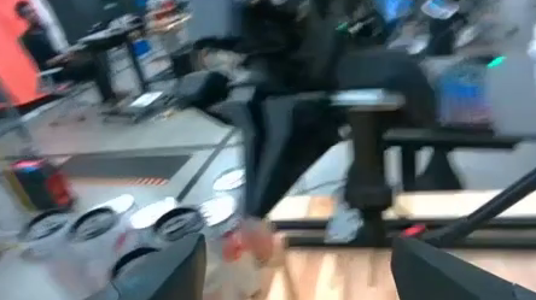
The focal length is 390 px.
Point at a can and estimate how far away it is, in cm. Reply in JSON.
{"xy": [219, 209], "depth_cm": 44.0}
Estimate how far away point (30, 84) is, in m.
4.84
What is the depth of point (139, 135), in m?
3.90
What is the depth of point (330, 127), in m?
0.25
